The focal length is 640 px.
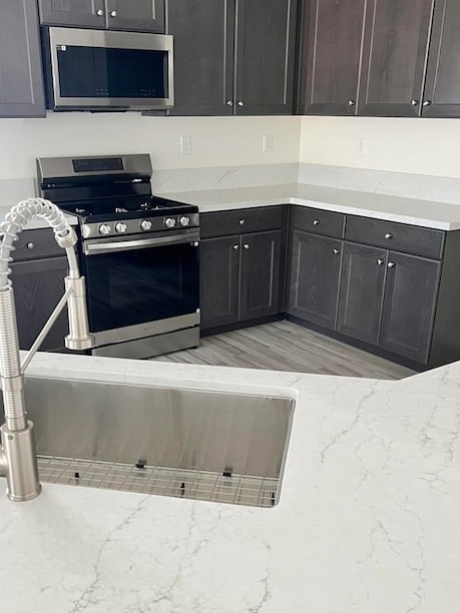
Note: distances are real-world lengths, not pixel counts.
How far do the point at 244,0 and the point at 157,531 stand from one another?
12.6 ft

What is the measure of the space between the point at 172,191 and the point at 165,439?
3112mm

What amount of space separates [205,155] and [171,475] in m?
3.36

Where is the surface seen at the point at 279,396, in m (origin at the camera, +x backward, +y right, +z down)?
(-1.43, 0.11, 0.20)

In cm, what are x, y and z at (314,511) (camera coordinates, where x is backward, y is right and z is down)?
(-100, 13, 33)

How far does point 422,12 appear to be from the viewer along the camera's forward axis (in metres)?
3.63

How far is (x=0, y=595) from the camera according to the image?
82 cm

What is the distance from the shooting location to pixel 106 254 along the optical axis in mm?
3532

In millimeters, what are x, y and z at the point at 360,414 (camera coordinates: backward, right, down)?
(-1320, 269, 223)

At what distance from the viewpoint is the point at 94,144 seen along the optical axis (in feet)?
13.2

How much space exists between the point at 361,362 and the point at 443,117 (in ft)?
4.76

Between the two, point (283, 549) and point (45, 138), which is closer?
point (283, 549)

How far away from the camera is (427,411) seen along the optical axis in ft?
4.37

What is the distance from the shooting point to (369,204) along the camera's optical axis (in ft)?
12.9

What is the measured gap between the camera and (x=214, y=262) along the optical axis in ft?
13.5

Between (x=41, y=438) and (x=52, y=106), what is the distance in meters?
2.48

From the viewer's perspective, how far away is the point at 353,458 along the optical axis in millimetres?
1154

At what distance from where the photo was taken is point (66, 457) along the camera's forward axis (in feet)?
5.10

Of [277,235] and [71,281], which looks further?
[277,235]

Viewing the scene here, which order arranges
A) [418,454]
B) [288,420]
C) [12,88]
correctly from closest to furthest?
[418,454] < [288,420] < [12,88]

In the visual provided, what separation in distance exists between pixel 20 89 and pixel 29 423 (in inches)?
112

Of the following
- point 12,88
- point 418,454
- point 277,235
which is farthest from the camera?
point 277,235

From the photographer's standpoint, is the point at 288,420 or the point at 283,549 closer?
the point at 283,549
